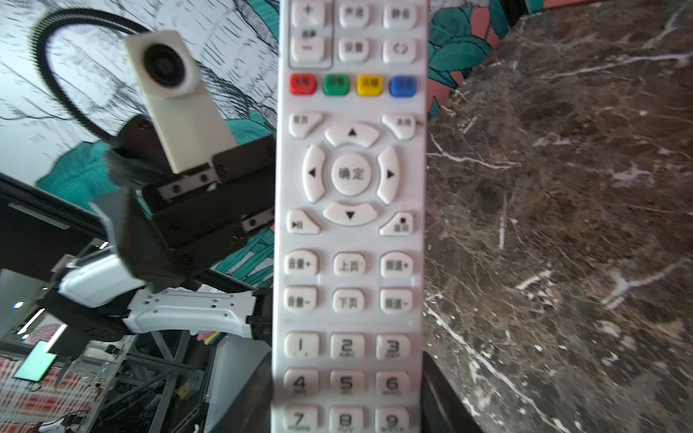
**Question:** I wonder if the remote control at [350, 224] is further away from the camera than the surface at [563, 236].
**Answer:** no

